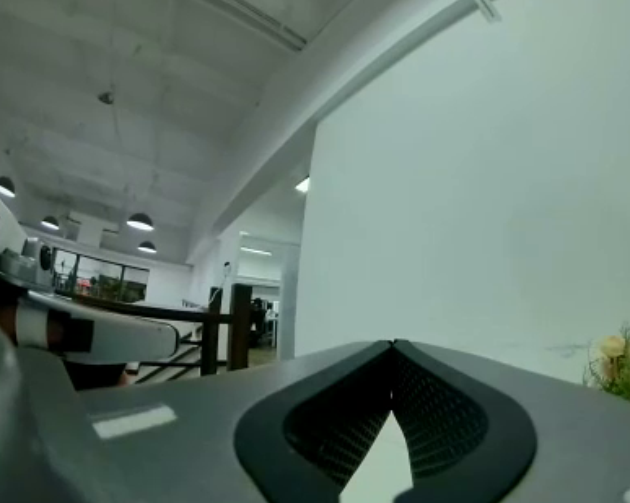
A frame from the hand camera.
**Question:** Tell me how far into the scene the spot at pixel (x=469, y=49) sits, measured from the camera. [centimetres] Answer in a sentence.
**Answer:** Looking through the camera, the spot at pixel (x=469, y=49) is about 49.9 centimeters away.

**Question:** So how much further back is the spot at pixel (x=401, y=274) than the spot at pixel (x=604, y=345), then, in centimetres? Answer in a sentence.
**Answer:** Along the optical axis, the spot at pixel (x=401, y=274) is offset behind the spot at pixel (x=604, y=345) by 46.7 centimeters.

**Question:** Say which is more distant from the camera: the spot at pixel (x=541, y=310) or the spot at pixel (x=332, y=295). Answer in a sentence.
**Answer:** As for the spot at pixel (x=541, y=310) and the spot at pixel (x=332, y=295), the farther away is the spot at pixel (x=332, y=295).

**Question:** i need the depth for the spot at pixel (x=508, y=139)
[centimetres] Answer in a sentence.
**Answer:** The camera sees the spot at pixel (x=508, y=139) at a depth of 39.5 centimeters.

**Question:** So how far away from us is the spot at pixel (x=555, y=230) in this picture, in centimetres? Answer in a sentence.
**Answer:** The spot at pixel (x=555, y=230) appears at a camera distance of 30.4 centimeters.

